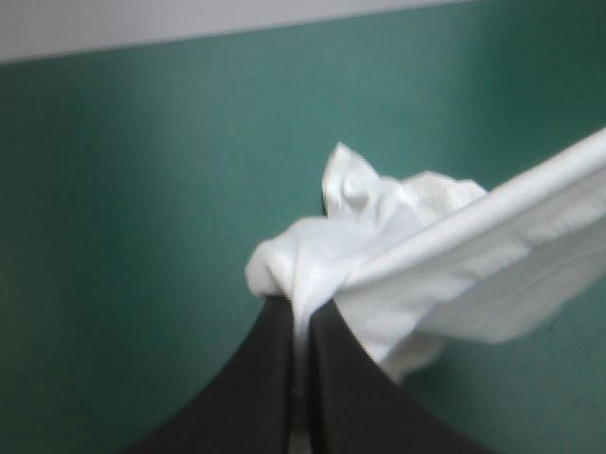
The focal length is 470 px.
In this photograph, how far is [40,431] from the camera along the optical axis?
0.409 metres

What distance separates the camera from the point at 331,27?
0.734m

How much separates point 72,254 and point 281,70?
0.371 metres

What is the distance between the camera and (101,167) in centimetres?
55.5

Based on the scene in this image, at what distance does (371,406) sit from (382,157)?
0.556 meters

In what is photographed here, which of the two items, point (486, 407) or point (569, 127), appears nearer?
point (486, 407)

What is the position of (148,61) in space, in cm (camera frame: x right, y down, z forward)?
(-20.9, -19.7, 65.2)

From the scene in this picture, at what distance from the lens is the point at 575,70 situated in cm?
74.4

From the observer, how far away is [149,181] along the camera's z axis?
0.552 meters

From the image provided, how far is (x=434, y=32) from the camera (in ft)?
2.478

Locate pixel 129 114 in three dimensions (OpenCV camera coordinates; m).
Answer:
(-0.216, -0.114, 0.600)

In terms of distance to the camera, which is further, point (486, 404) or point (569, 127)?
point (569, 127)

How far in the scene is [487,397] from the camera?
46.3 centimetres

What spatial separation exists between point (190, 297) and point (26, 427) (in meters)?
0.174

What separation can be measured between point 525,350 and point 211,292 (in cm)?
33.3

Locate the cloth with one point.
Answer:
(379, 256)

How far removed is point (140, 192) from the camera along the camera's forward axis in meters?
0.543

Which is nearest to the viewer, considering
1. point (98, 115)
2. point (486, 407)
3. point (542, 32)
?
point (486, 407)
